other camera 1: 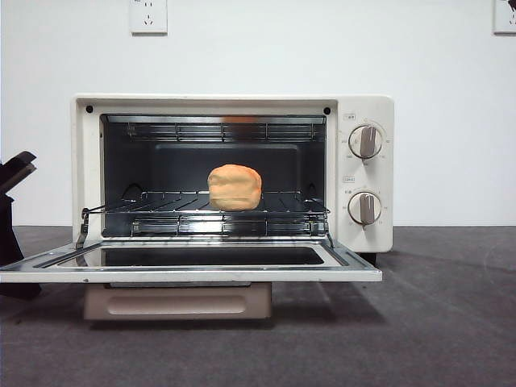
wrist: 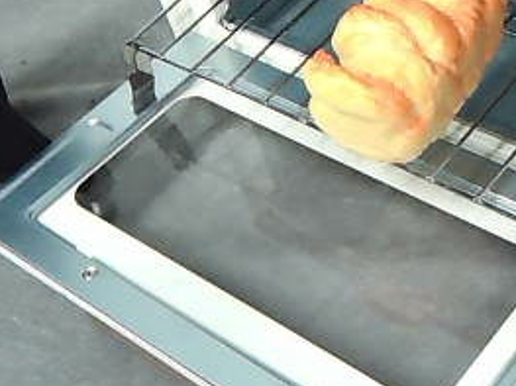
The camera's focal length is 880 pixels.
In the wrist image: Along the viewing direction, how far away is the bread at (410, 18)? about 355 mm
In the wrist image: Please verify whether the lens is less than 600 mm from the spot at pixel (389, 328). yes
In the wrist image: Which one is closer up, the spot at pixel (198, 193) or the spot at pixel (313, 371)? the spot at pixel (313, 371)
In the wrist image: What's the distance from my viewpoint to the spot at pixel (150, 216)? about 494 mm
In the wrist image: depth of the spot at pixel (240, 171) about 501 mm
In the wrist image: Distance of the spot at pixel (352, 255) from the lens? about 442 mm
